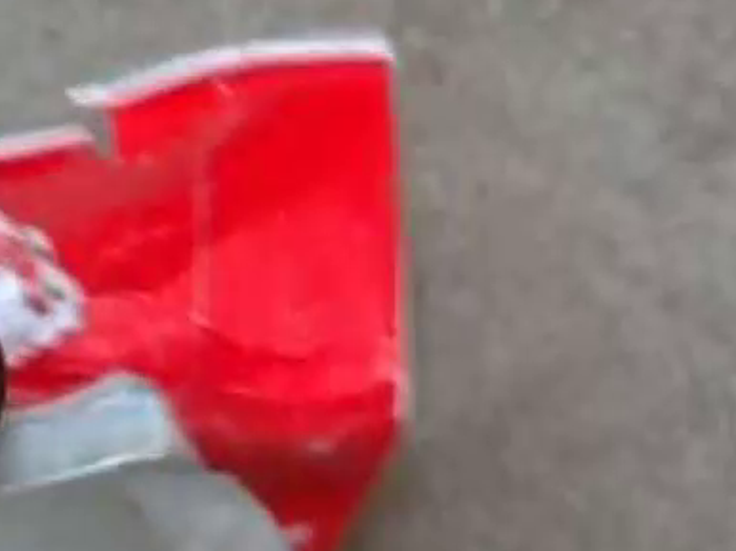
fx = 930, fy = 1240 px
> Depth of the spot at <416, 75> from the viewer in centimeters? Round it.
Estimated at 22 centimetres.
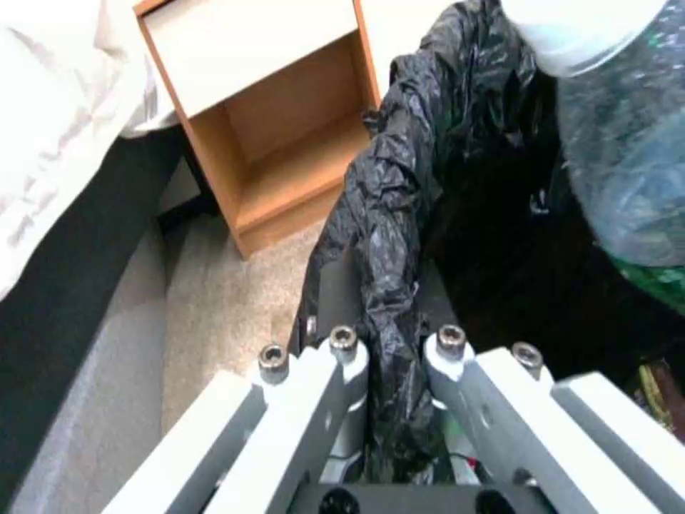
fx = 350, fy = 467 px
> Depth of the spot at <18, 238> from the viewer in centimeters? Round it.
Estimated at 33 centimetres.
